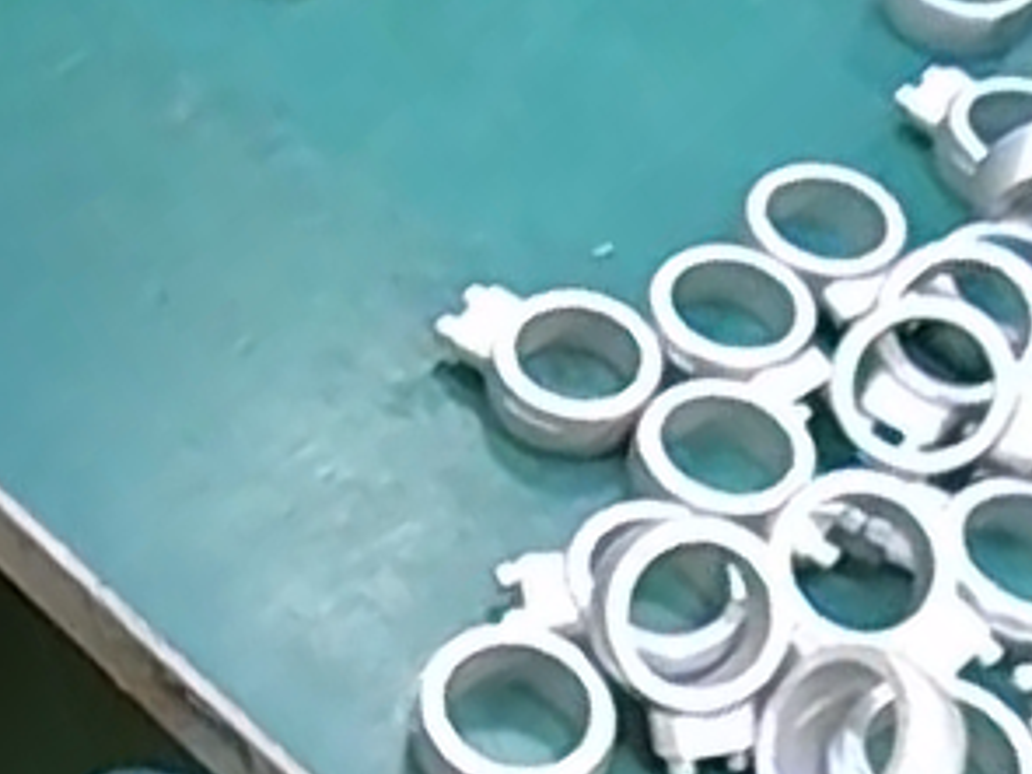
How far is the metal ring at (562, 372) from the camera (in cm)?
30.7
